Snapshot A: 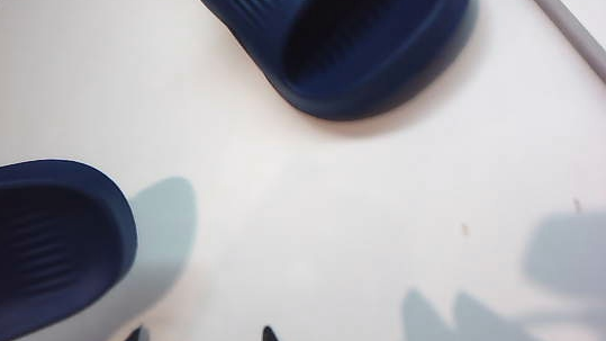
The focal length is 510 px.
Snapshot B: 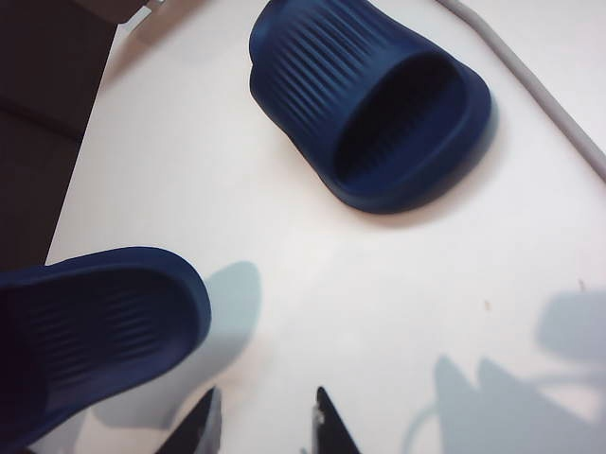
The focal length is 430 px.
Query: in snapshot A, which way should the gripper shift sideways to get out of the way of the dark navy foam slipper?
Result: right
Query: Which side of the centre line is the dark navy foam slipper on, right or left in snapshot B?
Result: left
